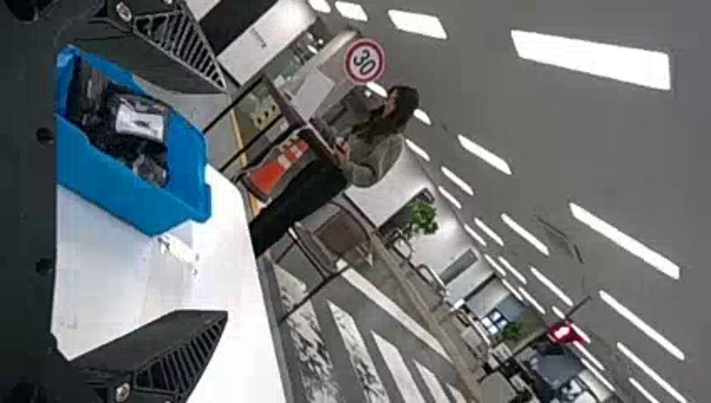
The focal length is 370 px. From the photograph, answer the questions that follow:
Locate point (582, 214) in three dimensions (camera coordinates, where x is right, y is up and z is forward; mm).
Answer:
(2383, -150, 3882)

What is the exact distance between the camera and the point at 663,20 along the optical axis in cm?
196.6

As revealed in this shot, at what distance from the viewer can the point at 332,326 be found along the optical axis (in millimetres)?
2899

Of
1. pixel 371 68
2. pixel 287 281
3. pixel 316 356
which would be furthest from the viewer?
pixel 371 68

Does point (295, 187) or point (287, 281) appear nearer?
point (295, 187)

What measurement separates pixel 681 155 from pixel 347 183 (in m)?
2.276

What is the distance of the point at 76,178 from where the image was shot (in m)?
0.399

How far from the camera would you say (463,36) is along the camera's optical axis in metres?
3.601

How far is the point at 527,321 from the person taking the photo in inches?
244.95

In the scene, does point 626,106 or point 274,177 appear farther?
point 274,177

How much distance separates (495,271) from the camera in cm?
649.3

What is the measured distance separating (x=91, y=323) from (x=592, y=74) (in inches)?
125.06

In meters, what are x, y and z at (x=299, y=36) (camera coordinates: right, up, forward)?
(-1.074, 2.874, 6.356)

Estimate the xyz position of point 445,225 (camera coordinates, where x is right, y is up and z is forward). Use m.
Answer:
(1.526, -0.465, 6.582)

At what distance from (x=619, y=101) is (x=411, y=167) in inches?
161.79

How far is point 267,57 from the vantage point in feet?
20.620

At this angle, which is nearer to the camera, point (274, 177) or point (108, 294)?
point (108, 294)

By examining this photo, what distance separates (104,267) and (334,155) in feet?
5.124

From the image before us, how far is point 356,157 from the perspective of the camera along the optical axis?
2.112 m

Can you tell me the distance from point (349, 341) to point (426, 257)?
387.0 centimetres

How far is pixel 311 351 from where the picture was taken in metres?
2.325

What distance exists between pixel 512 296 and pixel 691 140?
458.6cm

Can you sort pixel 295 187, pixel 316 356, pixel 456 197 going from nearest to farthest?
pixel 295 187
pixel 316 356
pixel 456 197
